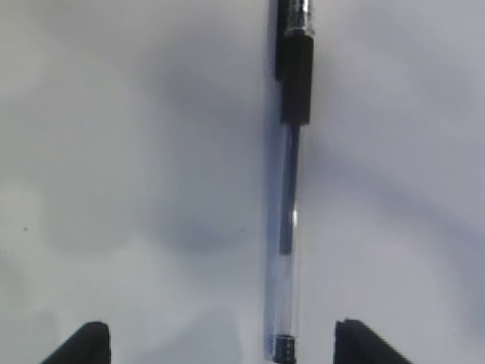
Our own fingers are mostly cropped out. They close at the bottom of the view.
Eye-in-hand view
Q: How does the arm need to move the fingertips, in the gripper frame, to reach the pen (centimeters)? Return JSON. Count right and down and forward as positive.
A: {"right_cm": 2.6, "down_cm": -7.0, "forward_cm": 8.4}
